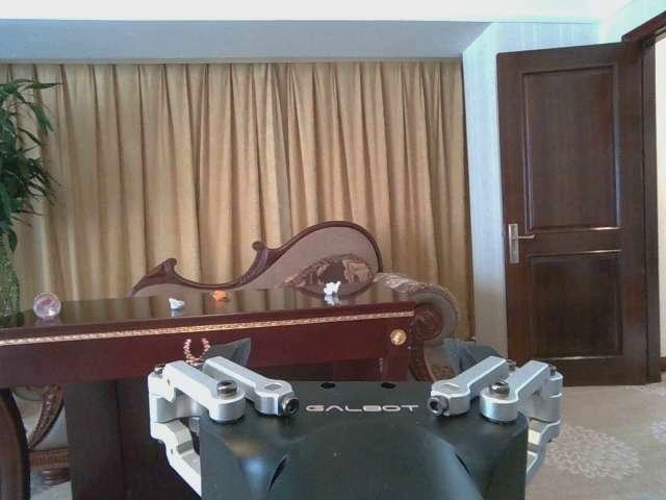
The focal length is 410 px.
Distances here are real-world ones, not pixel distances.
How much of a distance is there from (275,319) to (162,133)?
2539 mm

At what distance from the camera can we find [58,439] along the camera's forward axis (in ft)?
5.52

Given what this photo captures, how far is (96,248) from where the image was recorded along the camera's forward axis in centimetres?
304.5

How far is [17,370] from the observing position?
1024 millimetres

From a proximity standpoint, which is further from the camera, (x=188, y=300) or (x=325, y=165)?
(x=325, y=165)

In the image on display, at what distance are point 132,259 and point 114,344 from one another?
2.26 m

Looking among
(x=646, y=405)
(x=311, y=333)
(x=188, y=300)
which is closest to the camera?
(x=311, y=333)

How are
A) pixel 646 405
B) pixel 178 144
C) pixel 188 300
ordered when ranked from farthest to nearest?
pixel 178 144
pixel 646 405
pixel 188 300

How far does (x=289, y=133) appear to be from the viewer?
126.54 inches

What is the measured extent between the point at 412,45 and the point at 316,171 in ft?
3.71

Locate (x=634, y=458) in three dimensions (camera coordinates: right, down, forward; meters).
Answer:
(1.271, 0.859, 1.683)

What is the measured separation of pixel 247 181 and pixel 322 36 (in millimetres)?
1160

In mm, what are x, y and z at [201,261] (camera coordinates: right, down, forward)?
(-986, 73, 3150)

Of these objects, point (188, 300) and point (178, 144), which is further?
point (178, 144)

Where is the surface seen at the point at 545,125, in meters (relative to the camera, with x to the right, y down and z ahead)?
(1.288, -0.754, 2.400)

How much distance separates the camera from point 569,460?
5.557ft

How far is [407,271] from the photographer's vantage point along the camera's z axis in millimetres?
3343

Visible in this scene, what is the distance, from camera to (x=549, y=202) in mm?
2412

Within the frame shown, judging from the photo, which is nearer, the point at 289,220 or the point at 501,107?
the point at 501,107

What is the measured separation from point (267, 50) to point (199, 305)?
7.373 ft

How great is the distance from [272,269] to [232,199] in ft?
2.70

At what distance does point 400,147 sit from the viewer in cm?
331.5

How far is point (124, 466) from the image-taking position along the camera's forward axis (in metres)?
1.44
